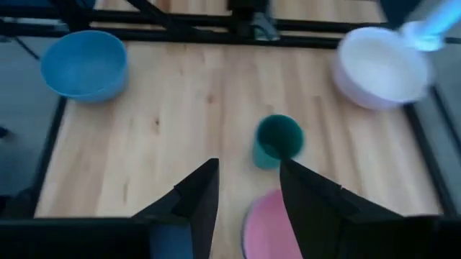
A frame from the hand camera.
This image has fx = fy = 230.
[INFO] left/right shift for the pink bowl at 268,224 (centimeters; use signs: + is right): 4.7
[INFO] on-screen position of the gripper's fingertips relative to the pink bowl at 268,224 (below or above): above
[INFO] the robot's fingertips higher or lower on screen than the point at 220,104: lower
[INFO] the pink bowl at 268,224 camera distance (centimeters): 35.7
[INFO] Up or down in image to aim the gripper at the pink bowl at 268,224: down
